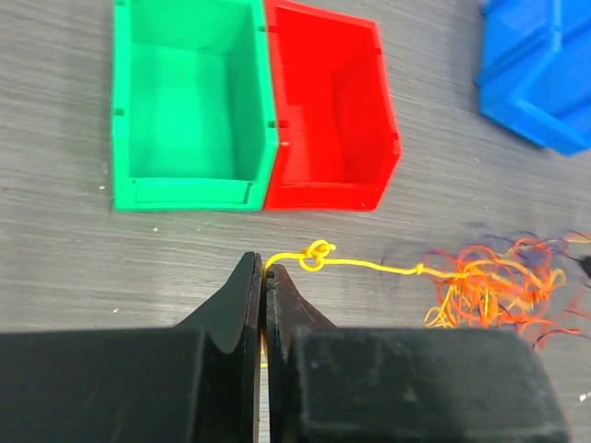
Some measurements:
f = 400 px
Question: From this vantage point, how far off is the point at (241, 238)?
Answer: 14.3 in

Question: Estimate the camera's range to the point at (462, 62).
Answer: 22.3 in

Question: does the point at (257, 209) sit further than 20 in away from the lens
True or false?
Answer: false

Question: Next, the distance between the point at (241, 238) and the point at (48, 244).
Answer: 6.2 in

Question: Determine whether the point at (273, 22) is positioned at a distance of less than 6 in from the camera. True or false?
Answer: false

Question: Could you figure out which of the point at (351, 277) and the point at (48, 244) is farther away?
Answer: the point at (351, 277)

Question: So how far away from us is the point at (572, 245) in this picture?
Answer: 22.2 in

